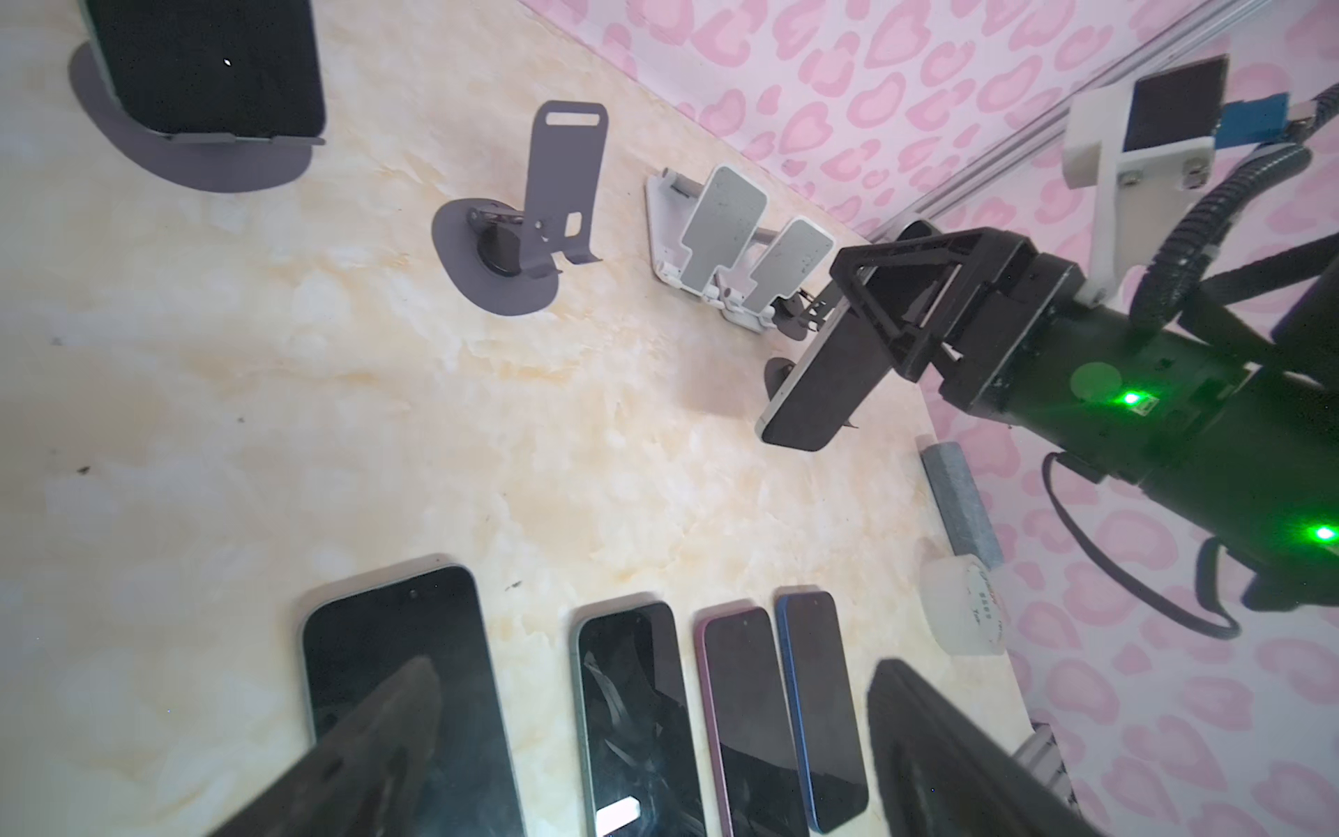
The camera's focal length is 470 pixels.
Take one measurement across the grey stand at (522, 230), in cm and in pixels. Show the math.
Actual span ≈ 11.9 cm
Edge pixels: (461, 293), (603, 149)
Span in the image = √((603 - 461)² + (293 - 149)²) = 202 px
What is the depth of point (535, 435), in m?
0.29
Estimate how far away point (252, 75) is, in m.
0.19
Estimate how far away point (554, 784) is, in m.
0.23
